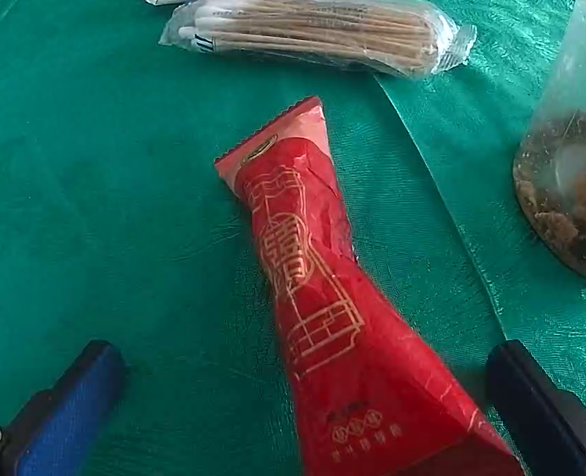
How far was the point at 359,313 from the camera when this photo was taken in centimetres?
8.5

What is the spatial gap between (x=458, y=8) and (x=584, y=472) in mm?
261

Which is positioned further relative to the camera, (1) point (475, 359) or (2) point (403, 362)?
(1) point (475, 359)

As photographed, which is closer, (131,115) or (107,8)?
(131,115)

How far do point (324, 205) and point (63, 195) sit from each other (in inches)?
4.12

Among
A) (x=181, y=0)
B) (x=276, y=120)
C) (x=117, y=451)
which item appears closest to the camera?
(x=117, y=451)

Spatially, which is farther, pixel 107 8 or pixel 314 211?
pixel 107 8

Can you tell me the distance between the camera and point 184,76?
0.187m

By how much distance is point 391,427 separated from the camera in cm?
7.3

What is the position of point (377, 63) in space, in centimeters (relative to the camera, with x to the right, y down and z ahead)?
(3.5, -7.3, 16.6)

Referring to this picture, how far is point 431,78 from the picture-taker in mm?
183

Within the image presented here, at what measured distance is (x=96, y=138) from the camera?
0.544 ft

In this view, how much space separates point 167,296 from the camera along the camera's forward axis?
0.413 feet

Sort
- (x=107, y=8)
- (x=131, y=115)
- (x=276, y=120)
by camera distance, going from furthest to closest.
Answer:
(x=107, y=8) > (x=131, y=115) > (x=276, y=120)

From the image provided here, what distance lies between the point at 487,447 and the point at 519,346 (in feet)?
0.137

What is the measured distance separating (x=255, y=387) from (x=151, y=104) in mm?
130

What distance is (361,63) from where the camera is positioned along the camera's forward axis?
171 millimetres

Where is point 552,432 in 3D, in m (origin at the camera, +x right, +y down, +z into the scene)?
(0.054, 0.041, 0.071)

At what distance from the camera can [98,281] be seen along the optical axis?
5.06 inches

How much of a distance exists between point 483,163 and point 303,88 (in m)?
0.083

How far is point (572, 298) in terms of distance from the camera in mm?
121

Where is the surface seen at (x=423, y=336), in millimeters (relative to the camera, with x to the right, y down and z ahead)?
(38, 29, 118)

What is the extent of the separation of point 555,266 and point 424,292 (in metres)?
0.051
